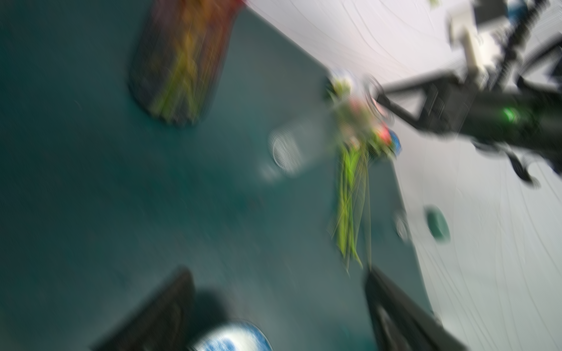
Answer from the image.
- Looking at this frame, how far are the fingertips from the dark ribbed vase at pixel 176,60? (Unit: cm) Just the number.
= 23
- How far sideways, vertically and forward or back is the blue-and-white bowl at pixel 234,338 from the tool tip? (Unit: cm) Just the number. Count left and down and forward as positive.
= 5, 18, 6
